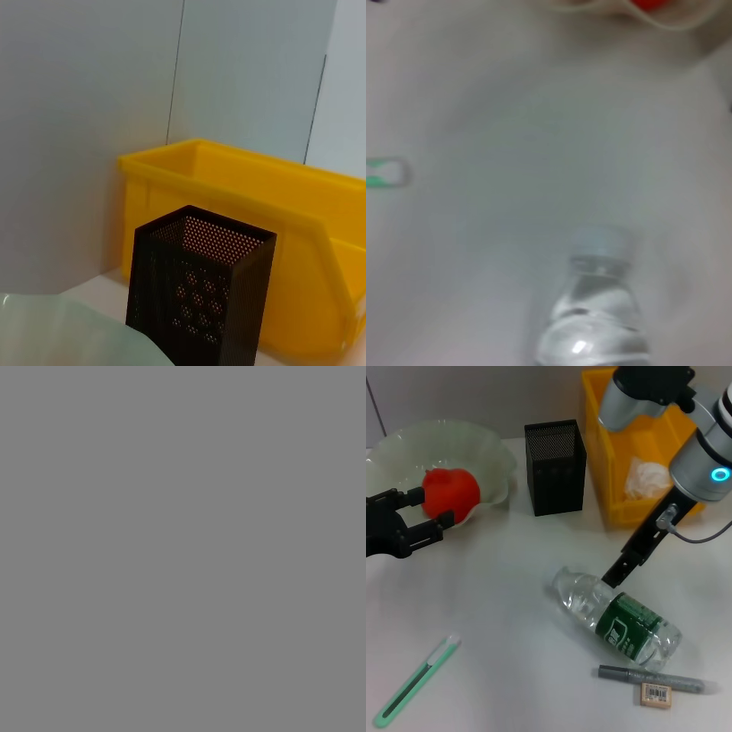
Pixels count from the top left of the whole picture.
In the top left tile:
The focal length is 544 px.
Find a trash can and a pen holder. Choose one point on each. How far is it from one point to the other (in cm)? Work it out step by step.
Trash can: at (260, 206), depth ~ 40.9 cm
Pen holder: at (202, 295), depth ~ 33.4 cm
Offset in the image plane ~ 7.1 cm
Depth offset = 40.9 - 33.4 = 7.5 cm
Total distance = sqrt(offset in the image plane**2 + depth offset**2) = sqrt(7.1**2 + 7.5**2) = 10.3 cm
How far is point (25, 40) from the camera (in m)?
0.382
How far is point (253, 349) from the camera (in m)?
0.387
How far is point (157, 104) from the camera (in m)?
0.526
